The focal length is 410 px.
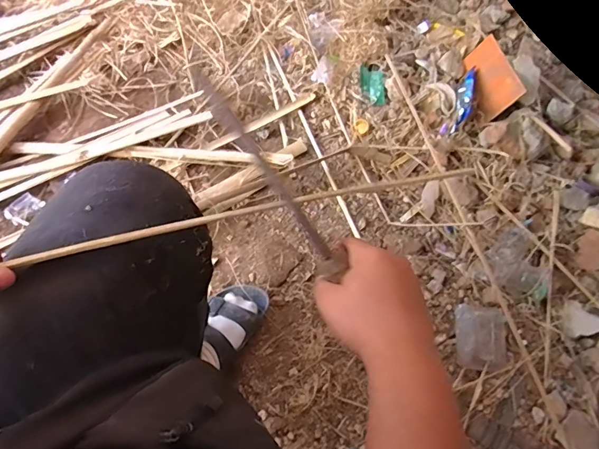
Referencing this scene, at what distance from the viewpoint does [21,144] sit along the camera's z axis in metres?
0.938

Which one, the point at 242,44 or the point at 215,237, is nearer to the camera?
the point at 215,237

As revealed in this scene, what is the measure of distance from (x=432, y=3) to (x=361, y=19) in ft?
0.943

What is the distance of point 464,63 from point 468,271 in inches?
21.85

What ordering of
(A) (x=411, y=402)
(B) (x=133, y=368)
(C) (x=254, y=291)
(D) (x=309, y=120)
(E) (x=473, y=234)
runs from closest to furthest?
(A) (x=411, y=402)
(B) (x=133, y=368)
(C) (x=254, y=291)
(E) (x=473, y=234)
(D) (x=309, y=120)

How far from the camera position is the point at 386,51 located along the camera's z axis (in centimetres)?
104.9

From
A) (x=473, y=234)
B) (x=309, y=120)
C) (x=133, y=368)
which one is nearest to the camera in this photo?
(x=133, y=368)

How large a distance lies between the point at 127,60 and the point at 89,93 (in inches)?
5.41

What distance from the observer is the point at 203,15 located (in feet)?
3.658

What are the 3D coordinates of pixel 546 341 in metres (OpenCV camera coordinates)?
(0.483, 0.228, 0.795)

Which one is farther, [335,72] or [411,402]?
[335,72]

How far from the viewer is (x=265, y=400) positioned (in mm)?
723

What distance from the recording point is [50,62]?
1067 mm

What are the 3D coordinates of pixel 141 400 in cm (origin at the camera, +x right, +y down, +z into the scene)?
(-11.5, 12.8, 29.8)

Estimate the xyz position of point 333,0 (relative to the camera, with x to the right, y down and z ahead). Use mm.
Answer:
(95, -634, 1150)

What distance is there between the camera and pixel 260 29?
1.109m

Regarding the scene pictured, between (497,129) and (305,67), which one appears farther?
(305,67)

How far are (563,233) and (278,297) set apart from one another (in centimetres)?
64.3

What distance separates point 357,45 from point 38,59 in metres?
0.832

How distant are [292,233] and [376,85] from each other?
44.4cm

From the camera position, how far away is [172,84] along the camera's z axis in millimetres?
1079

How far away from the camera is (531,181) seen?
3.046 ft

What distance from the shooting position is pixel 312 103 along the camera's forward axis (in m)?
1.031
